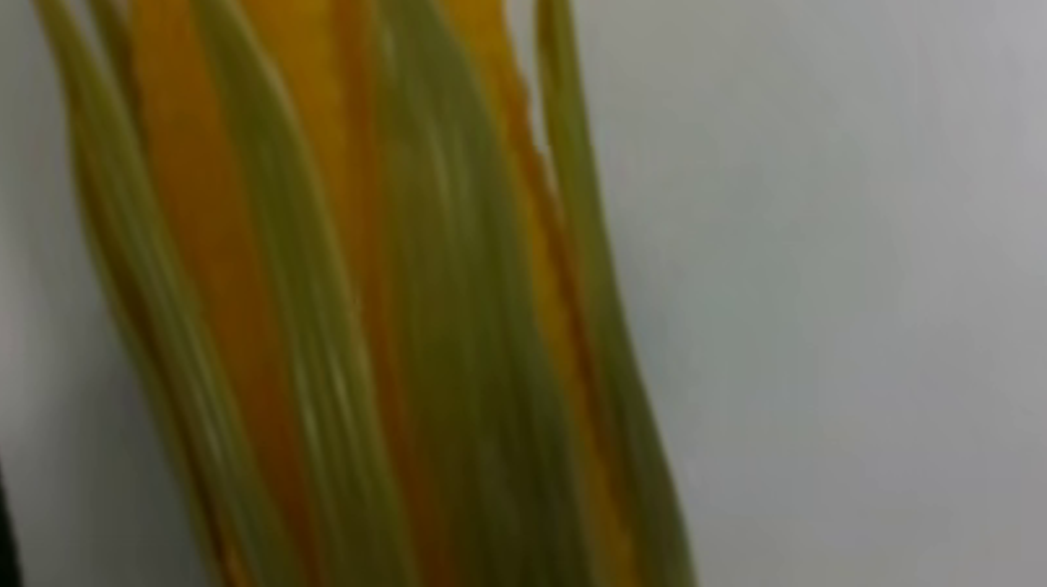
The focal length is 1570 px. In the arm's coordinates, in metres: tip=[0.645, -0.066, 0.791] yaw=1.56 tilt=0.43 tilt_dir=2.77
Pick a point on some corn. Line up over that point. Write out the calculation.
Corn: pixel (352, 235)
Going straight down, the gripper lands at: (548, 456)
Offset right in the picture ≈ -0.017 m
Offset up in the picture ≈ 0.020 m
Picture right, in the arm's axes = (cos(yaw), sin(yaw)) = (cos(1.56), sin(1.56)) = (0.011, 1.000)
Picture up, in the arm's axes = (-sin(yaw), cos(yaw)) = (-1.000, 0.011)
Move = offset right * picture right + offset up * picture up = -0.017 * (0.011, 1.000) + 0.020 * (-1.000, 0.011) = (-0.020, -0.017) m
Goal = tip + move = (0.645, -0.066) + (-0.020, -0.017) = (0.625, -0.083) m
Distance to move = sqrt((-0.020)^2 + (-0.017)^2) = 0.026 m
Already lined up (within 0.02 m)? 0.026 >= 0.02, so no
